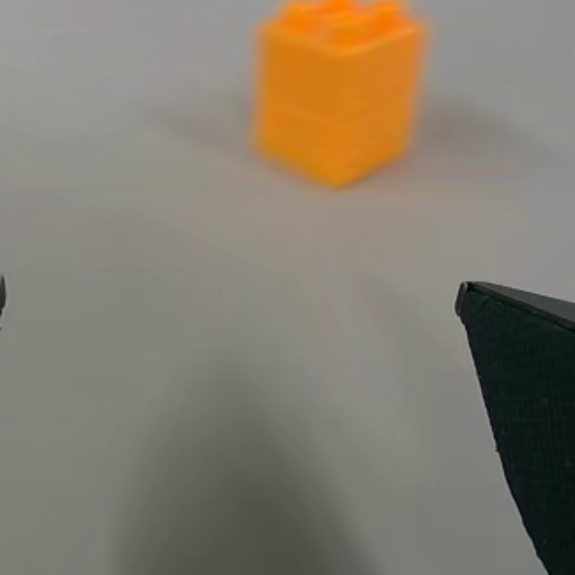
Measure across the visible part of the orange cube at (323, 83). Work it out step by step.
Actual size ≈ 4.7 cm
Edge pixels: (255, 76), (419, 95)
Apparent size = √((419 − 255)² + (95 − 76)²) = 165 px
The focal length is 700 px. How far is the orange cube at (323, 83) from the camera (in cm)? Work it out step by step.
Depth = focal length × actual size ÷ apparent size = 700 × 4.7 ÷ 165 = 19.9 cm
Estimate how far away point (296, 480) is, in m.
0.12
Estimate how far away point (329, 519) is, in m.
0.12
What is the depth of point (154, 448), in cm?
12.7
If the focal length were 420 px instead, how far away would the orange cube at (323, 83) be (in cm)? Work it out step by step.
Depth = focal length × actual size ÷ apparent size = 420 × 4.7 ÷ 165 = 12.0 cm
